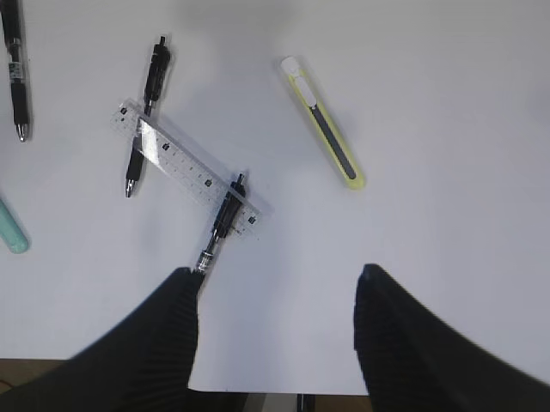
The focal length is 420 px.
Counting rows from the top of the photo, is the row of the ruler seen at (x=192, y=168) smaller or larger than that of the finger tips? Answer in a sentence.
The row number is smaller for the ruler seen at (x=192, y=168).
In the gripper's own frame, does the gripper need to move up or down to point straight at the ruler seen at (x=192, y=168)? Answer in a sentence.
To aim directly at the ruler seen at (x=192, y=168), the end effector must shift, in its own frame, down.
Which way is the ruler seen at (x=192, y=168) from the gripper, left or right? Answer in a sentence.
In the photo, the ruler seen at (x=192, y=168) is found to the left of the gripper.
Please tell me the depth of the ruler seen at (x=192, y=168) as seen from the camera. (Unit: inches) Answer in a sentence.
Relative to the camera, the ruler seen at (x=192, y=168) sits at a depth of 14.5 inches.
